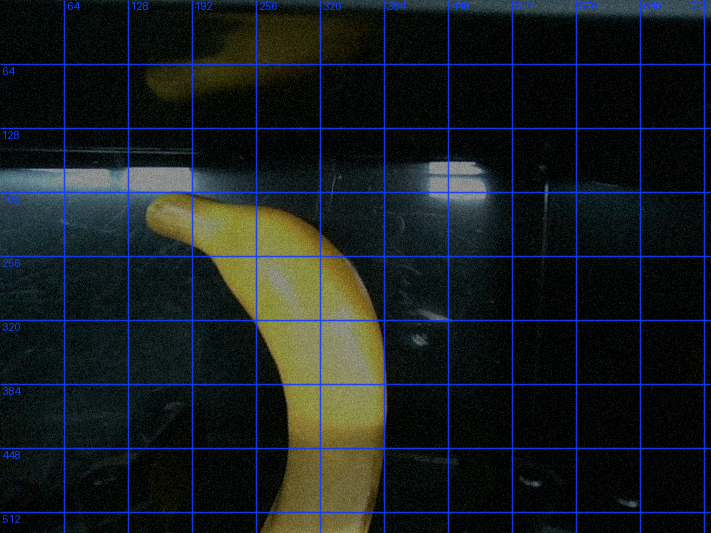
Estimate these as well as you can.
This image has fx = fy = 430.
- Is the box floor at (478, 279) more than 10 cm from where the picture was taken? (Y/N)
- Y.
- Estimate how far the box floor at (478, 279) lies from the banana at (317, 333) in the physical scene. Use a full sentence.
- The distance from the banana at (317, 333) to the box floor at (478, 279) is 7.2 cm.
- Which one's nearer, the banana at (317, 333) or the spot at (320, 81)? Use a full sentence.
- Weighing the banana at (317, 333) against the spot at (320, 81) for camera distance, the nearer is the spot at (320, 81).
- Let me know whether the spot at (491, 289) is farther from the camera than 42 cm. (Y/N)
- N.
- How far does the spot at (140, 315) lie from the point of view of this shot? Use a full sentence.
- The depth of the spot at (140, 315) is 16.9 cm.
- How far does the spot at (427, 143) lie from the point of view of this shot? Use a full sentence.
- Along the camera's viewing axis, the spot at (427, 143) is 15.3 cm out.
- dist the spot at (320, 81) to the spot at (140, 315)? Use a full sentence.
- Measured in 3D, the distance from the spot at (320, 81) to the spot at (140, 315) is 11.9 cm.
